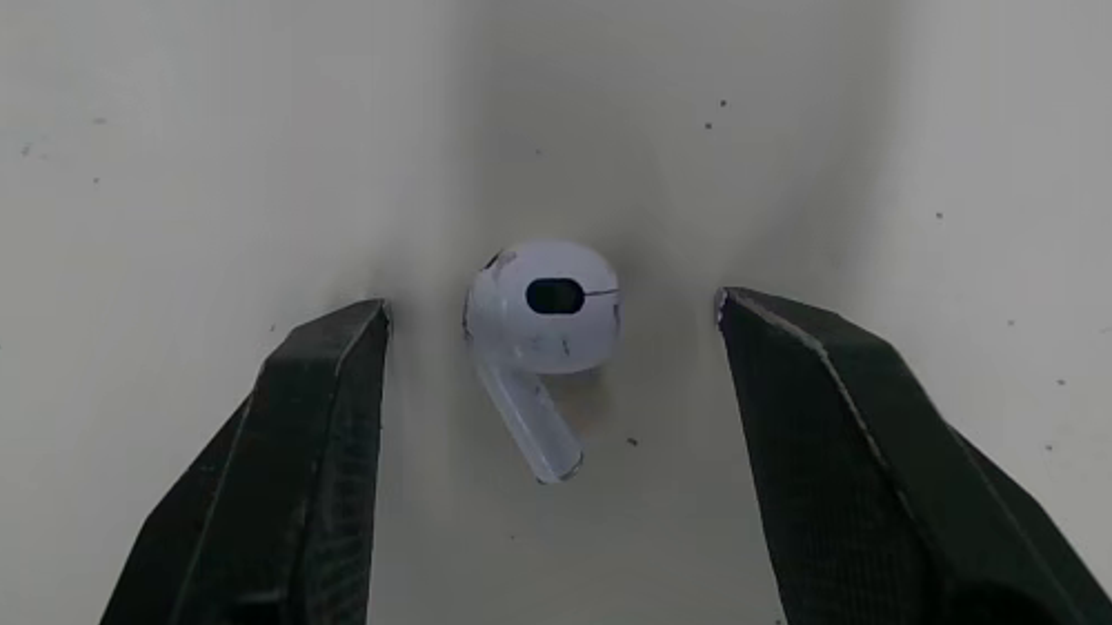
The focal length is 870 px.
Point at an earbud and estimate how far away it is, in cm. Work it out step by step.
Location: (539, 310)
Edges: (509, 428), (564, 242)
Size in the image = √((564 - 509)² + (428 - 242)²) = 194 px
Physical size ≈ 2.3 cm
Depth = focal length × physical size / size in the image = 870 × 2.3 / 194 = 10.3 cm
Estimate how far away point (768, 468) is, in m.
0.092
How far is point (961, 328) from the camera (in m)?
0.106
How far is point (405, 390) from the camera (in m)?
0.106
